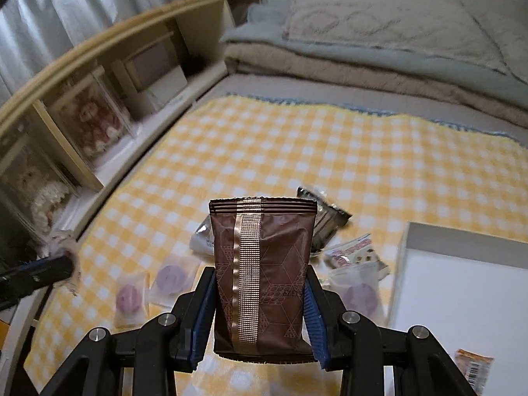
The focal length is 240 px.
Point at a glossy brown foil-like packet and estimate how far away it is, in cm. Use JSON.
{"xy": [262, 237], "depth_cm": 10.0}
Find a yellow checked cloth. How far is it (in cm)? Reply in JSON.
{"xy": [394, 170], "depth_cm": 32.7}
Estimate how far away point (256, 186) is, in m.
0.37
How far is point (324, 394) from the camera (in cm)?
18.2
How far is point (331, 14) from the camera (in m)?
0.51
